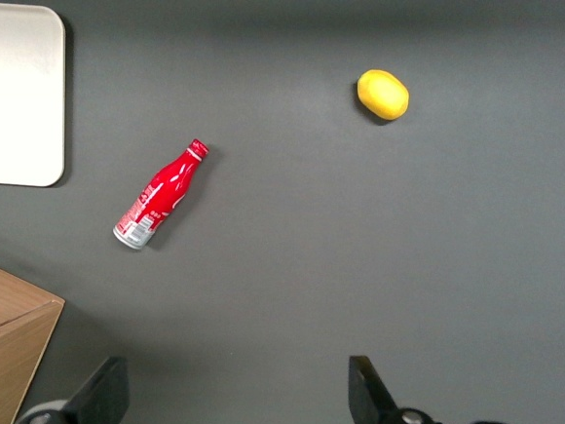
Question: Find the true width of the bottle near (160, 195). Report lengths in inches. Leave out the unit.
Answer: 1.9

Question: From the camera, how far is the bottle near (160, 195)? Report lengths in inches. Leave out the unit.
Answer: 21.1

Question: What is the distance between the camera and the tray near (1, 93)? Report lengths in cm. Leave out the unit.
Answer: 57.5

